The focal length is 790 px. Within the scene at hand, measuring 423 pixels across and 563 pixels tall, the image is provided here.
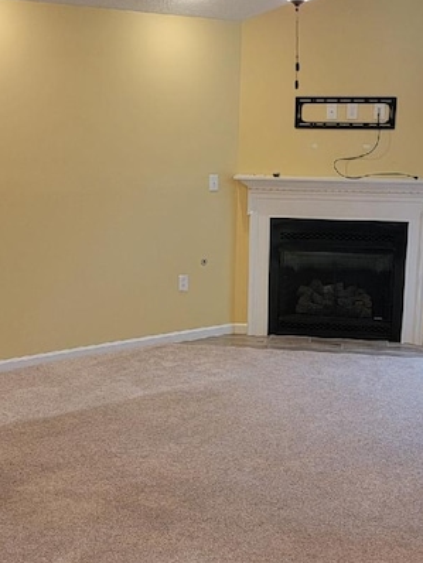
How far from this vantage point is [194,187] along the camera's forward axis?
5.67 metres

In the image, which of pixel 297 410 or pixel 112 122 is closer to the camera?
pixel 297 410

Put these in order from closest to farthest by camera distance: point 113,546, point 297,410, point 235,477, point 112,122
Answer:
point 113,546
point 235,477
point 297,410
point 112,122

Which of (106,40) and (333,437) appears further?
(106,40)

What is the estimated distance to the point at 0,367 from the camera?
198 inches

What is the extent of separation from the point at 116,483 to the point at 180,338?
7.83 feet

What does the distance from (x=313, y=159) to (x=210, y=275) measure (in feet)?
3.76

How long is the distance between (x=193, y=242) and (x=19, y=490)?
106 inches

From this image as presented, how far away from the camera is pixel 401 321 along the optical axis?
5801 millimetres

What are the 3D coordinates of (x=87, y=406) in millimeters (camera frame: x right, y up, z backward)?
(-695, -698, -4436)

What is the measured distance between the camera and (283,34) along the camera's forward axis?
18.2ft

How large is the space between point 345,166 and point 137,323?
73.8 inches

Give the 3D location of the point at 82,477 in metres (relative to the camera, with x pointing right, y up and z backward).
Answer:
(-0.57, -0.87, -3.54)

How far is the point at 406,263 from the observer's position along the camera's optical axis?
5.70 meters

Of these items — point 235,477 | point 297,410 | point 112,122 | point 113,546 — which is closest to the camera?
point 113,546

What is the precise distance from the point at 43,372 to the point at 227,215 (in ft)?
5.92

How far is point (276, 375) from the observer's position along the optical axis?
504cm

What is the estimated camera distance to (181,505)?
330cm

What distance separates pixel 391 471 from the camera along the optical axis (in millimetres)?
3650

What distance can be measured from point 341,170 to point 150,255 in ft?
4.95

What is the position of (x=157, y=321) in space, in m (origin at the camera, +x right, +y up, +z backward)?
(-0.39, -0.29, -5.71)

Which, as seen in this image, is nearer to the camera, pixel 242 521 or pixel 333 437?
pixel 242 521

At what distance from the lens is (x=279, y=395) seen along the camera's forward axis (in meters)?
4.66
